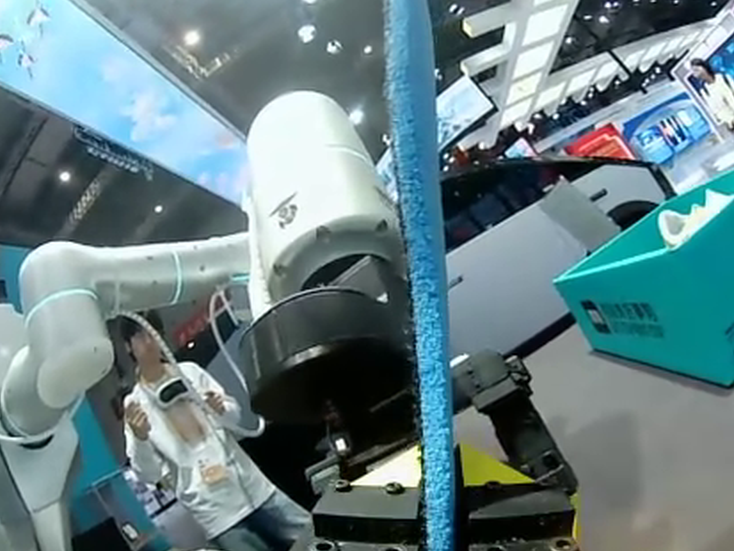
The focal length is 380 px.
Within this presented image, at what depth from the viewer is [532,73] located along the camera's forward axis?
21.745 feet

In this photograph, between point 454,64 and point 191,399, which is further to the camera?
point 454,64

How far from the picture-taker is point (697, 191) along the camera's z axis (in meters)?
0.42

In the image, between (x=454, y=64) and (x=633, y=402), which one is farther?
(x=454, y=64)

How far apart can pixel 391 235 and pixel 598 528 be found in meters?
0.25

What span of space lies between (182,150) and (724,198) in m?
6.81

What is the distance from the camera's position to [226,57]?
5136mm

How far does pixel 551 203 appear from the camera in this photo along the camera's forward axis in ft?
2.40

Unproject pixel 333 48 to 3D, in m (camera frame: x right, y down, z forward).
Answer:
(-0.760, -3.879, 5.658)

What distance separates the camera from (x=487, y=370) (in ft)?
0.50

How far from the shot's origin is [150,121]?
505.2 centimetres

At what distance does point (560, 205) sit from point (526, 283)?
1.85 m

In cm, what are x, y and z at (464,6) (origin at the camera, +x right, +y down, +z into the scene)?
(145.0, -495.1, 542.2)

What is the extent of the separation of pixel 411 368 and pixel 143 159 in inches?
263.61

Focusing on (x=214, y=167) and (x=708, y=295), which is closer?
(x=708, y=295)

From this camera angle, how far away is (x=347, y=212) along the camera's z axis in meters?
0.21

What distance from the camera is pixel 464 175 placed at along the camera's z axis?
257.6 centimetres

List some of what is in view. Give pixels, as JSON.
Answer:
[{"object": "insole", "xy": [420, 256]}]
